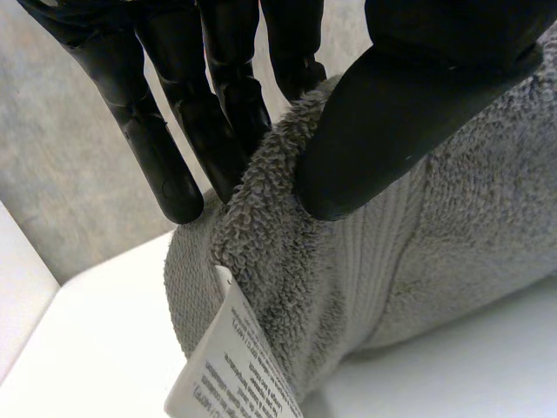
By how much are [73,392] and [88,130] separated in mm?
465

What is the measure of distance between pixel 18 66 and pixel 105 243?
35.0 cm

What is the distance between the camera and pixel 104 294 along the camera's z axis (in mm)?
563

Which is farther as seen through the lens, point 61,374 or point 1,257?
point 1,257

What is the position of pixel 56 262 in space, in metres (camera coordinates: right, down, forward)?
(-0.448, 0.102, 0.680)

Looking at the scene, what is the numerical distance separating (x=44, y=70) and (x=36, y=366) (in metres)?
0.489

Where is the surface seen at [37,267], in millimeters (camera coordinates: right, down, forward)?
(-450, 104, 631)

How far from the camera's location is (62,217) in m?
0.666

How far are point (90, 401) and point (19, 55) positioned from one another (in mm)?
575

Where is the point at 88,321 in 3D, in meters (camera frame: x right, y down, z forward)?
(-0.282, 0.162, 0.501)

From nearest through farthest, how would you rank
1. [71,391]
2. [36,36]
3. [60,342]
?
[71,391]
[60,342]
[36,36]

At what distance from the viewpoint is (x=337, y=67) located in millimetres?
775

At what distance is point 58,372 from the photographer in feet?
1.359

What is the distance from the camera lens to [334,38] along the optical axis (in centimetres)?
75.7

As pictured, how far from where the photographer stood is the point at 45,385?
1.310ft

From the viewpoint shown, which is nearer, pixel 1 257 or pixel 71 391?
pixel 71 391

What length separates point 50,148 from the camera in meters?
0.632

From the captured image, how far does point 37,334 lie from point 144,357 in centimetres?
23.5

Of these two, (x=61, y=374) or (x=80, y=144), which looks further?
(x=80, y=144)

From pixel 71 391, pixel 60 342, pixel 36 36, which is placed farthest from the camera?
pixel 36 36

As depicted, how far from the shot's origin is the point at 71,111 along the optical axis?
0.628 metres

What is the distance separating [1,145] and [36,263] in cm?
22.1

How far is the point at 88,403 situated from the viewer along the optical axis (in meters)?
0.359
